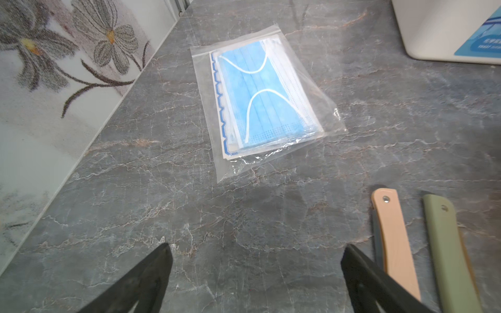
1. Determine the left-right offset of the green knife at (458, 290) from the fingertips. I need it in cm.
right 15.6 cm
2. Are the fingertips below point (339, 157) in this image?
yes
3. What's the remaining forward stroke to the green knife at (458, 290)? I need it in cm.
1.3 cm
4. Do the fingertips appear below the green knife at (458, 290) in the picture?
no
